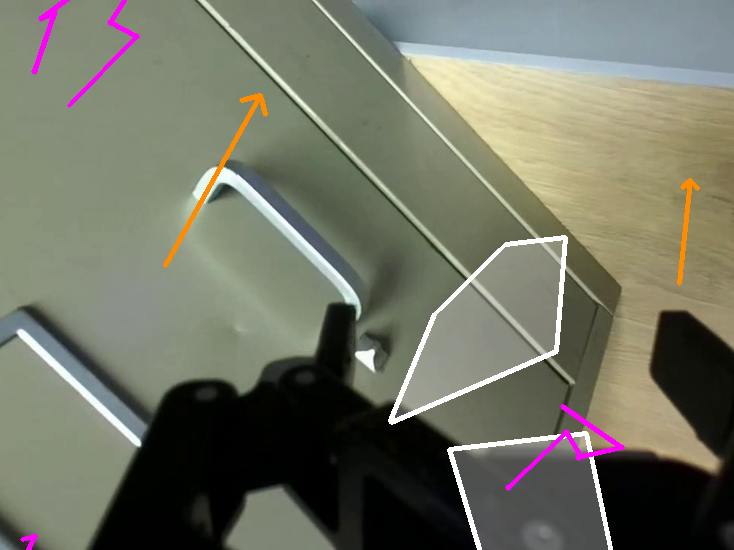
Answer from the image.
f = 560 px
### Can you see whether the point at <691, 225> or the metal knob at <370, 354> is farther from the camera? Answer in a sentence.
My answer is the point at <691, 225>.

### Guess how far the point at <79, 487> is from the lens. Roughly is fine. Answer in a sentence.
That's 19 cm.

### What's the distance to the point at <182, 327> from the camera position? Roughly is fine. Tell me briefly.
23 cm, roughly.

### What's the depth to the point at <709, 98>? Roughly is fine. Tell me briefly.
About 35 cm.

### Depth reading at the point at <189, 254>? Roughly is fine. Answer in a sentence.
It's about 25 cm away.

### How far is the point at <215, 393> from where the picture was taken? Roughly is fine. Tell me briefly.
11 cm.

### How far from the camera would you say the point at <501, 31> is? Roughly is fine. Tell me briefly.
40 cm.

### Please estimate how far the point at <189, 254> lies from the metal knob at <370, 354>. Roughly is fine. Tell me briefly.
Estimated: 9 cm.

